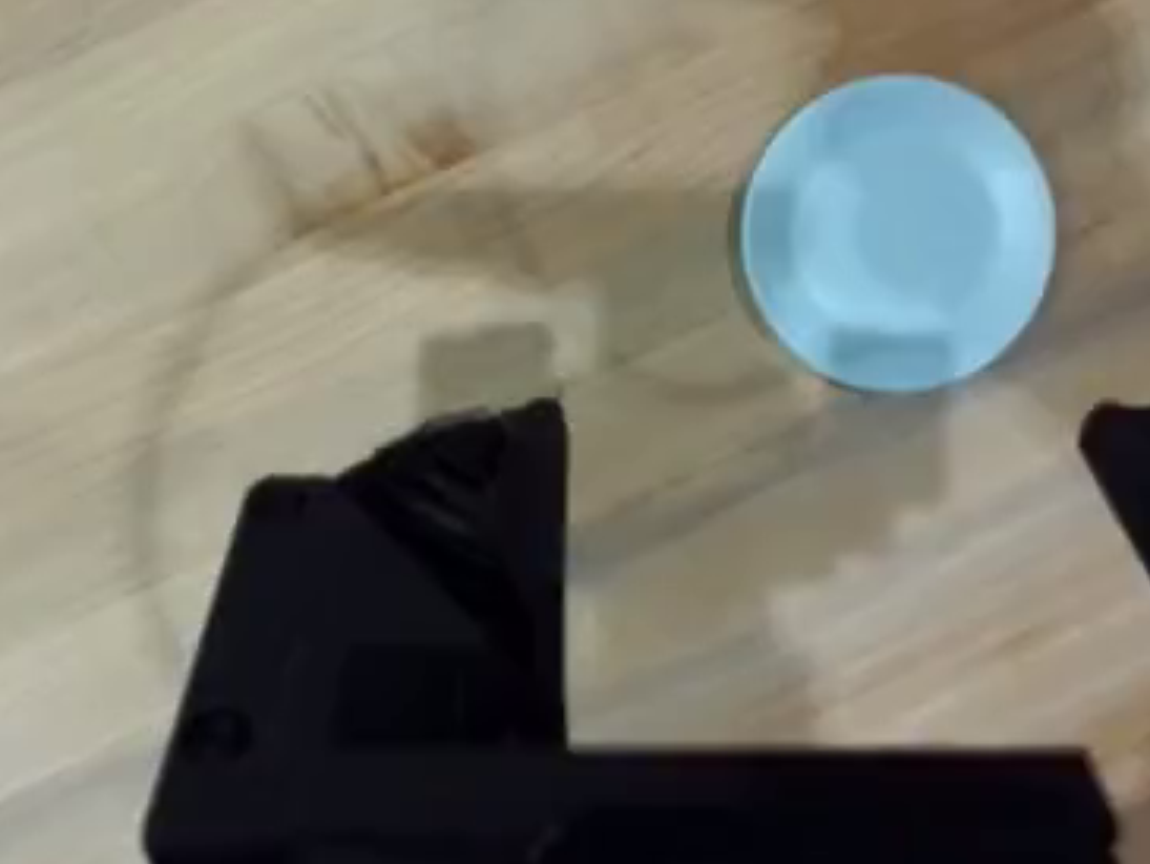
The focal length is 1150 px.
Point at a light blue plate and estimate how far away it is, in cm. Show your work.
Position in the image: (896, 222)
Edge pixels: (786, 345), (1011, 120)
Apparent span = √((1011 - 786)² + (345 - 120)²) = 318 px
Physical span ≈ 11.6 cm
Depth = focal length · physical span / apparent span = 1150 · 11.6 / 318 = 41.9 cm
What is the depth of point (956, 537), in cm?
43.0
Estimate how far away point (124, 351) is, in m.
0.411
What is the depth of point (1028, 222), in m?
0.420
